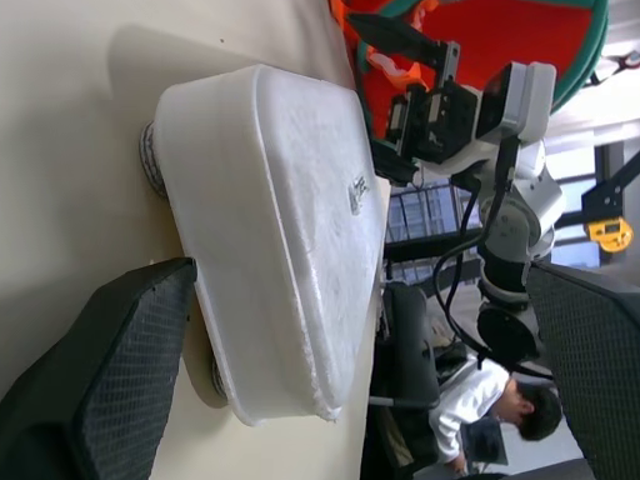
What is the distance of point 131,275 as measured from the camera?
8.4cm

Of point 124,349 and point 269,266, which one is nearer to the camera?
point 124,349

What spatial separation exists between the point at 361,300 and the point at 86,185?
9.5 cm

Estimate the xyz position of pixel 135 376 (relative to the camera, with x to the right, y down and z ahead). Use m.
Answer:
(-0.026, 0.020, 0.071)

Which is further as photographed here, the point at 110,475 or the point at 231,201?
the point at 231,201

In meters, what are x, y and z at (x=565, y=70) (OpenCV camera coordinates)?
(0.216, -0.149, 0.429)

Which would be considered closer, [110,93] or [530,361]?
[110,93]

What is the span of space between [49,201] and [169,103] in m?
0.030

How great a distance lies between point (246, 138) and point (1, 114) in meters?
0.040

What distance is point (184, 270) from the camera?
0.295 ft

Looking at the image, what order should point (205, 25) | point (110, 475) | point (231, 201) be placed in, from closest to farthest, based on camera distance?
point (110, 475) → point (231, 201) → point (205, 25)

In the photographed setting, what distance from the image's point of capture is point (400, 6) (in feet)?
1.315

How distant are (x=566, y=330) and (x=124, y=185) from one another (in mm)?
89

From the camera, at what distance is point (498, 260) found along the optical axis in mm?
411

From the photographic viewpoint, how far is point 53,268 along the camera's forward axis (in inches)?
3.28

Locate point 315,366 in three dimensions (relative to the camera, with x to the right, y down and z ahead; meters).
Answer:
(-0.001, 0.028, 0.107)

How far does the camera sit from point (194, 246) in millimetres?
102

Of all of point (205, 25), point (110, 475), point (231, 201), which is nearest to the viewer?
point (110, 475)

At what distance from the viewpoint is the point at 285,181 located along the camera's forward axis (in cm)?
9.7

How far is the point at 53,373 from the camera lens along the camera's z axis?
0.061 meters

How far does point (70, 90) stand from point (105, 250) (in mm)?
30

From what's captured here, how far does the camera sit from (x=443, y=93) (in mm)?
311

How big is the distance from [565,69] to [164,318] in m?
0.453
